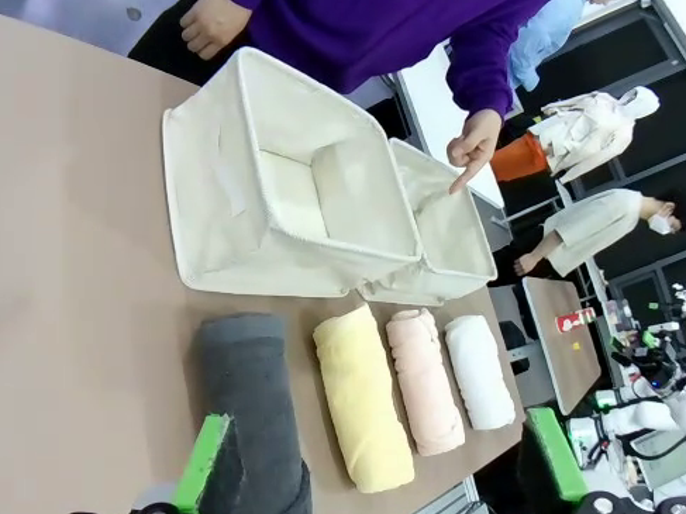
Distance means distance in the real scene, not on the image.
The distance of the point at (303, 402) from the point at (426, 189) is about 52 cm.
Between the point at (610, 134) and the point at (266, 83), the one lying at greater depth is the point at (610, 134).
The distance from the camera to the point at (426, 189) is 94 cm.
The camera sees the point at (437, 88) at a depth of 168 cm.
The direct distance between the point at (610, 134) and the point at (437, 88) works out to 190 cm.
From the look of it, the point at (261, 290) is 57 cm from the camera.
The point at (303, 402) is at a depth of 57 cm.
The distance of the point at (261, 290) from the point at (155, 400) is about 19 cm.
